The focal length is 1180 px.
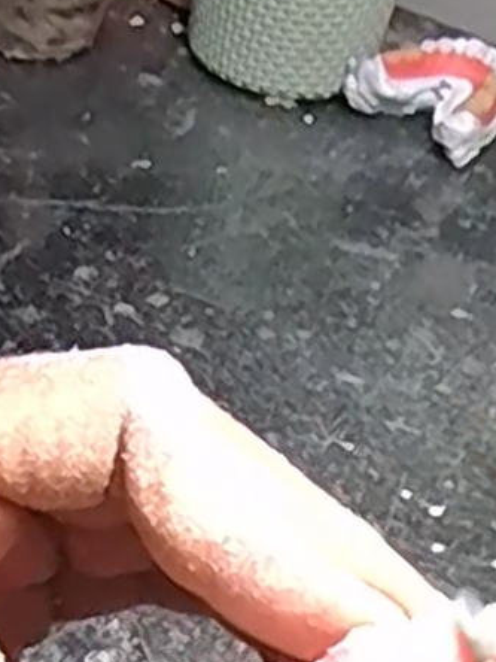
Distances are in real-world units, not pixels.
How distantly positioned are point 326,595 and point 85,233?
0.292 metres

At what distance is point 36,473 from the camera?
151mm

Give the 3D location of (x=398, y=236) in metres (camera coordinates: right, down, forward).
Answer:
(0.057, -0.036, 0.466)

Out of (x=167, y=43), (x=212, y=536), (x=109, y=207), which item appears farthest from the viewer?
(x=167, y=43)

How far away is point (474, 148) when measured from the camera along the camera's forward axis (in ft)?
1.661

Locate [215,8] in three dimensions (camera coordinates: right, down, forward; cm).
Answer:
(-1.5, -14.0, 52.4)

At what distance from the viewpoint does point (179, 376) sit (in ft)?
0.533

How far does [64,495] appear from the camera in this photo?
6.07 inches

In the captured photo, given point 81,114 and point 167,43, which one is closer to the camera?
point 81,114

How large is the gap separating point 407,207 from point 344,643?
345 mm

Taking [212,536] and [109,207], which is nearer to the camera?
[212,536]

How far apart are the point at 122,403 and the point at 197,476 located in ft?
0.045

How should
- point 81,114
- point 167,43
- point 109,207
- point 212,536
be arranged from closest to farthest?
point 212,536 → point 109,207 → point 81,114 → point 167,43

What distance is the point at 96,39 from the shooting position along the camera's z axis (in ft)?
1.802

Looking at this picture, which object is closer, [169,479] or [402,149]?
[169,479]

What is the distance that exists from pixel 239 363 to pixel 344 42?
186 mm

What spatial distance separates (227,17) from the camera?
52.0cm

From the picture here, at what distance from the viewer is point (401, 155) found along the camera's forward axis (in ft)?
1.694

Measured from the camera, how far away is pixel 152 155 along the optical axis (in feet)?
1.583

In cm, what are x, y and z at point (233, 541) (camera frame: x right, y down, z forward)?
(-0.2, 2.7, 15.2)

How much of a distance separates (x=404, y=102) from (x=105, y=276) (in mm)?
179

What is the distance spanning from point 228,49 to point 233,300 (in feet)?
0.521

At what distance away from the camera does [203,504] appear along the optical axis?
152 mm
